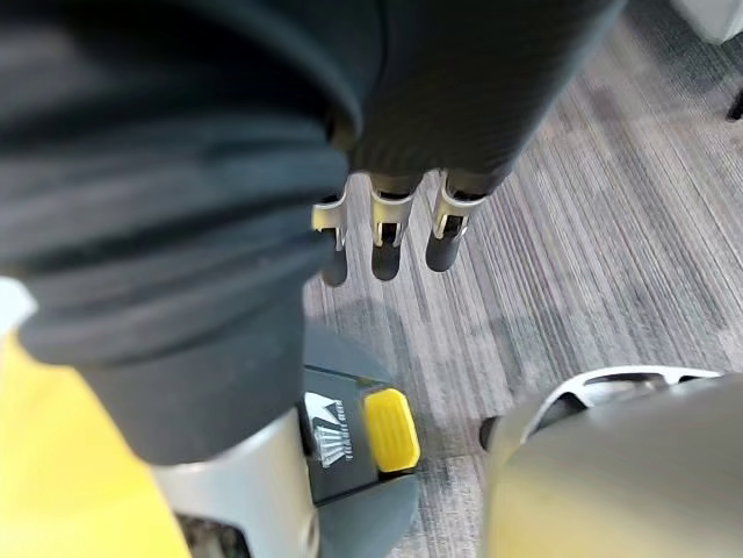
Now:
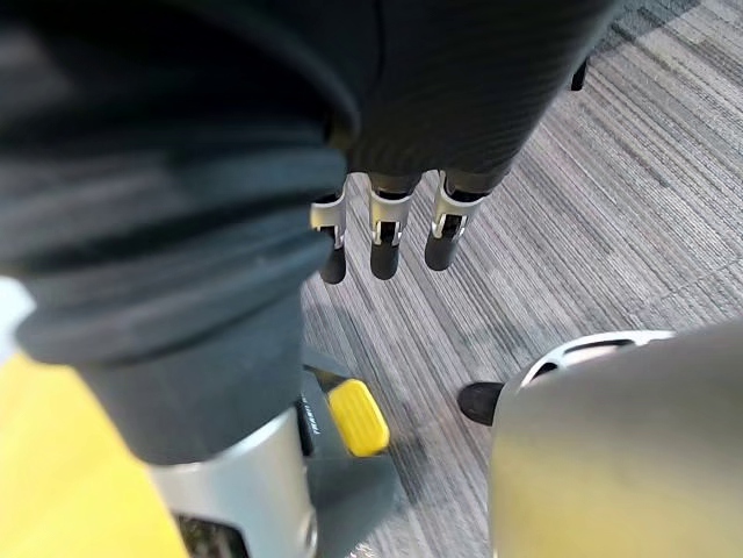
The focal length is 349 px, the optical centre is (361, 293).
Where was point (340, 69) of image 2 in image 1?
on the gripper
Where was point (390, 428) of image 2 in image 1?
[422, 445]
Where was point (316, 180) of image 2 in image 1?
on the gripper
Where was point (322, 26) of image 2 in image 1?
on the gripper
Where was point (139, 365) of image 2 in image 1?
on the gripper
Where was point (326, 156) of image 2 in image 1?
on the gripper
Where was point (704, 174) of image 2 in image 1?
out of view
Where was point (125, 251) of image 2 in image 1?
on the gripper
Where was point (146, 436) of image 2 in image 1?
on the gripper
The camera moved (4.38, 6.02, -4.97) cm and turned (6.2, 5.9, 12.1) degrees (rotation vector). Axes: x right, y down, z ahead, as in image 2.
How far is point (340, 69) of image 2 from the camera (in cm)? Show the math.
Same point in image 1: it moves with the camera, so can't triangulate
Depth by eye ≈ 4.6 cm
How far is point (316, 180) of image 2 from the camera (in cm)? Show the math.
Same point in image 1: it moves with the camera, so can't triangulate
Depth by eye ≈ 5.6 cm
